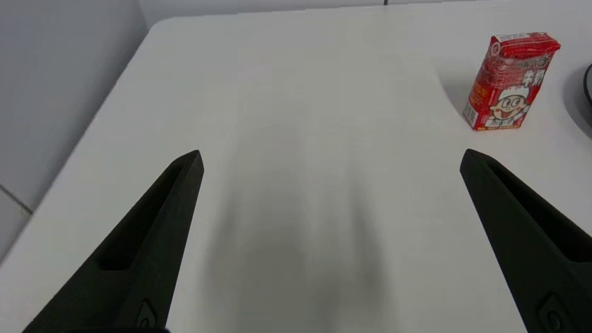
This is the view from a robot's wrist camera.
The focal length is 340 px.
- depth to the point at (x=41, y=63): 14.0 in
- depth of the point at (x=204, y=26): 21.4 in
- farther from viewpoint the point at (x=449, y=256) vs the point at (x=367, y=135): the point at (x=367, y=135)
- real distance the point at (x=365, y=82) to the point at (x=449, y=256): 9.1 in
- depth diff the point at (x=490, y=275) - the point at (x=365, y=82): -6.7 in
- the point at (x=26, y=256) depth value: 11.4 in
